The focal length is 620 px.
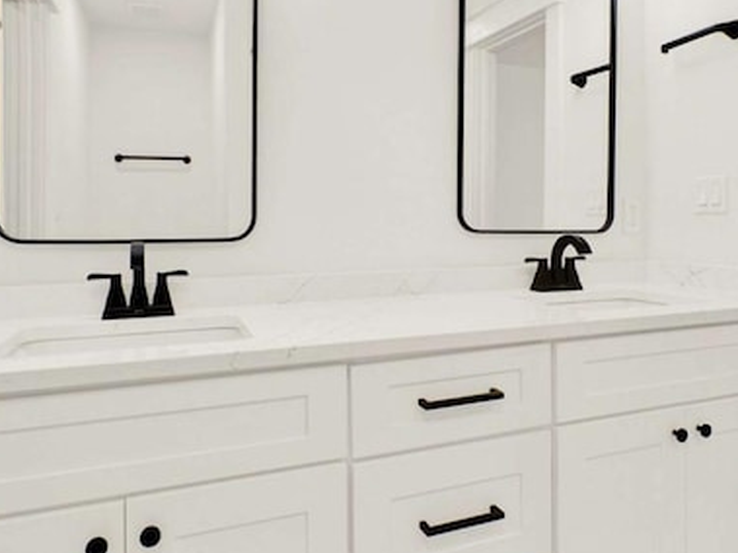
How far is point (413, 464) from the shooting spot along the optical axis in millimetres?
1229

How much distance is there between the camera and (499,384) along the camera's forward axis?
1.29m

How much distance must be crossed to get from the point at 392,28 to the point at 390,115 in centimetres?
26

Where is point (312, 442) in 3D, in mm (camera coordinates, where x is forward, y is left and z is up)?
(1149, 101, -297)

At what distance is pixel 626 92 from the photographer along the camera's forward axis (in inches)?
82.0

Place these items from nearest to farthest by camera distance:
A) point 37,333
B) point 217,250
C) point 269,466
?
point 269,466 < point 37,333 < point 217,250

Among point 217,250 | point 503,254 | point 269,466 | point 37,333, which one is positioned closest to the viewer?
point 269,466

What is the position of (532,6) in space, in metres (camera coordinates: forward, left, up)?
(1.93, -0.53, 0.87)

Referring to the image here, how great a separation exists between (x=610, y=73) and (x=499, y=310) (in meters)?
1.06

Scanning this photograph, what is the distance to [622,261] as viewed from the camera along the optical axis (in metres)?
2.10

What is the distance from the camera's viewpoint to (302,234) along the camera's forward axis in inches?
67.6

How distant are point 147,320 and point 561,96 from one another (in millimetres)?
1445

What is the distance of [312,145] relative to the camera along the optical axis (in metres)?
1.71

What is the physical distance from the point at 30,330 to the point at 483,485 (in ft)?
3.33

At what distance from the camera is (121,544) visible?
3.44 ft

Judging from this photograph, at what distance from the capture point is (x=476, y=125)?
6.14ft

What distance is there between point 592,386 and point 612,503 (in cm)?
27

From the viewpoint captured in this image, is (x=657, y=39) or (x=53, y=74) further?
(x=657, y=39)

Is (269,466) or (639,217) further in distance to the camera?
(639,217)

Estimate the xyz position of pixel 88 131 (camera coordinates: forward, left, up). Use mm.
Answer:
(1515, 691, 360)

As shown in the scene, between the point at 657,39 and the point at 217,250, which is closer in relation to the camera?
the point at 217,250

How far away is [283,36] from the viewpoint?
5.45 ft

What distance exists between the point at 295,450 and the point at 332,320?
35 cm
